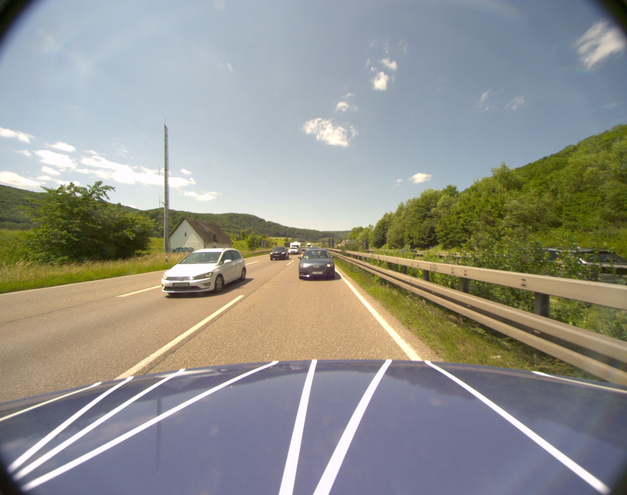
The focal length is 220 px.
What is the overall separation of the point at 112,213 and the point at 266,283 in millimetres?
22226

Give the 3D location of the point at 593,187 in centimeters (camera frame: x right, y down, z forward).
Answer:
(2738, -614, 2167)

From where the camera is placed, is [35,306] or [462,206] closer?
[35,306]

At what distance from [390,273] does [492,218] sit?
99.5 feet

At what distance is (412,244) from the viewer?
181ft

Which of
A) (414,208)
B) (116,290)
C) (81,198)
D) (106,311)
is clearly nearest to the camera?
(106,311)

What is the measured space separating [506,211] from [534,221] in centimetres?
382

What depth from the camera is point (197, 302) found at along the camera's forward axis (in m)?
6.86

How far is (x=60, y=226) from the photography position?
18.2m

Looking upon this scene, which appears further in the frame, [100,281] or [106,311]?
[100,281]

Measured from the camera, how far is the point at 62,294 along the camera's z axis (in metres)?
8.96

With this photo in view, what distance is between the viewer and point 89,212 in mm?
19515

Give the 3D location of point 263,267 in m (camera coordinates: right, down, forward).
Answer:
(-4.14, 1.42, 17.80)

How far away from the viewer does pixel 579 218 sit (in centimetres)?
2116

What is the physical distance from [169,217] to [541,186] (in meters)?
50.3

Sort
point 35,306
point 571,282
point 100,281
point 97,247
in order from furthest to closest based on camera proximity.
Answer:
point 97,247
point 100,281
point 35,306
point 571,282

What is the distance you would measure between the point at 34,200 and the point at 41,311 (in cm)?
2012

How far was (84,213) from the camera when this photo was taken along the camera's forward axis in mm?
19282

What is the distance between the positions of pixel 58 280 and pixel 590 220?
40312mm

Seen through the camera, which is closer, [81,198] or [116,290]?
[116,290]

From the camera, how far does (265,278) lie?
11.7m

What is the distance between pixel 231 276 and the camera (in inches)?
345

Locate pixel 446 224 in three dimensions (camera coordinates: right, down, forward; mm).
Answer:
(24125, -4718, 40185)
